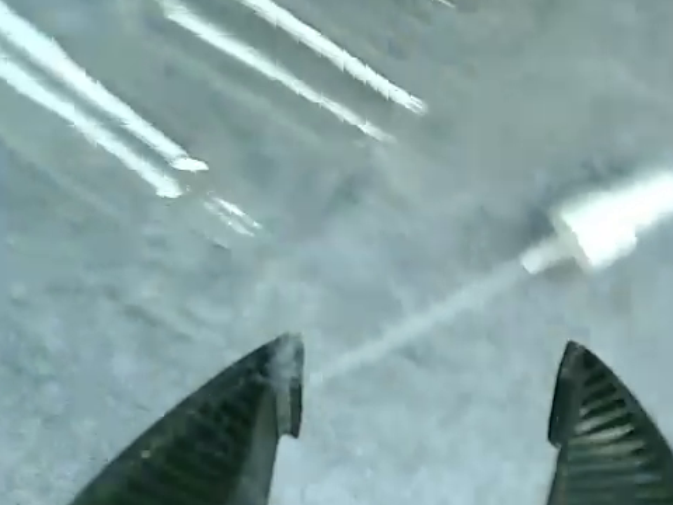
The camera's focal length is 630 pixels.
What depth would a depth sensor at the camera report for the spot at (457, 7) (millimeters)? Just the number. 199
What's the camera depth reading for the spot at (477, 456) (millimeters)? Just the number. 246
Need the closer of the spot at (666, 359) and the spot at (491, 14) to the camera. spot at (491, 14)
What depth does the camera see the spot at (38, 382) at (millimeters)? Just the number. 235
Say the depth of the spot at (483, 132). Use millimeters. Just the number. 211
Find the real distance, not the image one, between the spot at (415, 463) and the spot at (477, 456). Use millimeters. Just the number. 24
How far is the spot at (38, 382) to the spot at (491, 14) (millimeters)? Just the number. 203
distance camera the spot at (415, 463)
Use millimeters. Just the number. 246
